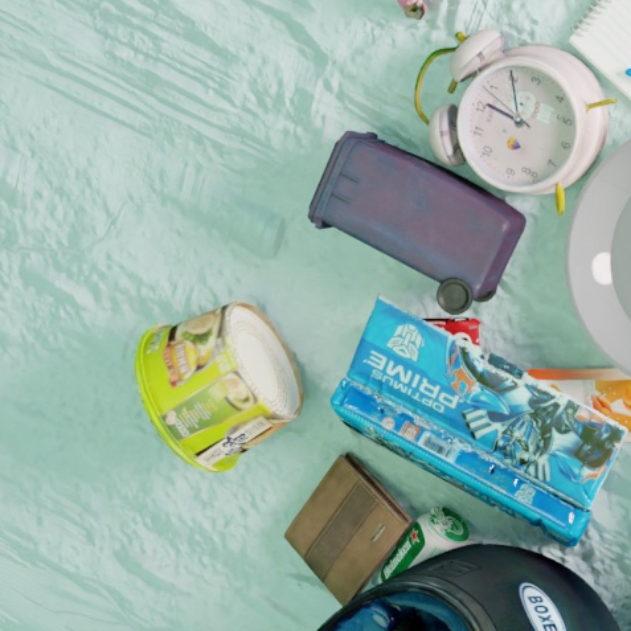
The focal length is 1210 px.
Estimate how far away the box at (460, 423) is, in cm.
103.5
